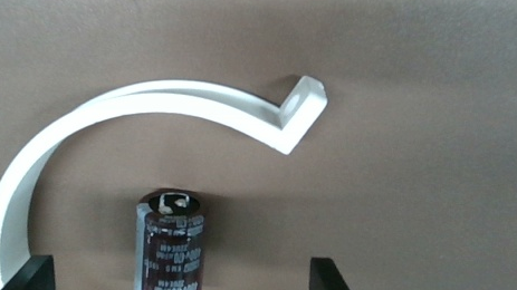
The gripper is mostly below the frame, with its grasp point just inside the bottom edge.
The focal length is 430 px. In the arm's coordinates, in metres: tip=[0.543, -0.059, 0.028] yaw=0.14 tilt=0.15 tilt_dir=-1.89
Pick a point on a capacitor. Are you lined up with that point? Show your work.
Capacitor: at (172, 253)
Spot straight below the gripper: (184, 268)
Offset right in the image ~ -0.005 m
Offset up in the image ~ 0.007 m
Image right, in the arm's axes = (cos(yaw), sin(yaw)) = (cos(0.14), sin(0.14)) = (0.990, 0.140)
Image up, in the arm's axes = (-sin(yaw), cos(yaw)) = (-0.140, 0.990)
Move = offset right * image right + offset up * image up = -0.005 * (0.990, 0.140) + 0.007 * (-0.140, 0.990) = (-0.006, 0.006) m
New position = tip + move = (0.543, -0.059) + (-0.006, 0.006) = (0.537, -0.053) m
Distance to move = sqrt((-0.006)**2 + 0.006**2) = 0.008 m
Lined up (within 0.02 m)? 0.008 < 0.02, so yes
